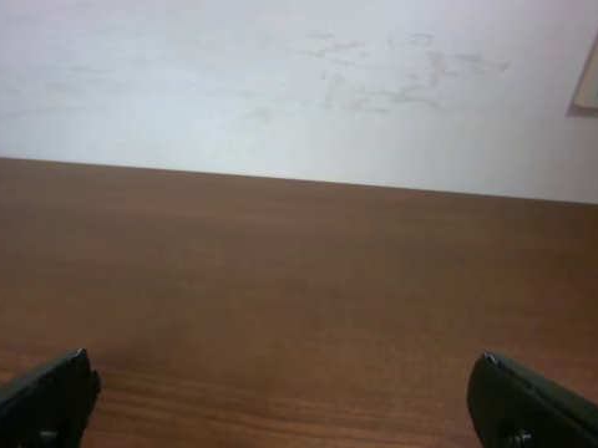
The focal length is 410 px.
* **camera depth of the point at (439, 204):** 23.2 in.
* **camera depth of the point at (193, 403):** 10.9 in.
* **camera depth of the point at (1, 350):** 12.0 in.
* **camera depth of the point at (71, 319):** 13.4 in.
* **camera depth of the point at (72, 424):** 3.3 in.
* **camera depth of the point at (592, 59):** 20.9 in.
